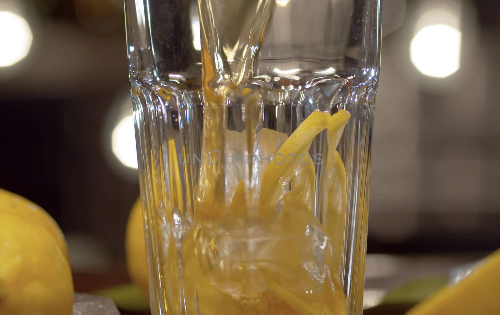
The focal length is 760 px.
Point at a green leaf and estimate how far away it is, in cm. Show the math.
Pixel: (415, 290)
Edge pixels: (381, 303), (447, 279)
Apparent span = √((447 - 381)² + (303 - 279)²) = 70 px
Actual span ≈ 3.0 cm
Depth = focal length · actual span / apparent span = 760 · 3.0 / 70 = 32.6 cm
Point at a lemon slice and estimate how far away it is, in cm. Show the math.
Pixel: (296, 149)
Edge pixels: (259, 209), (342, 109)
Apparent span = √((342 - 259)² + (209 - 109)²) = 130 px
Actual span ≈ 4.0 cm
Depth = focal length · actual span / apparent span = 760 · 4.0 / 130 = 23.4 cm
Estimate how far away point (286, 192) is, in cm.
24.0
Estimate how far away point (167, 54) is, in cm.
24.1
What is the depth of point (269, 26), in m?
0.23
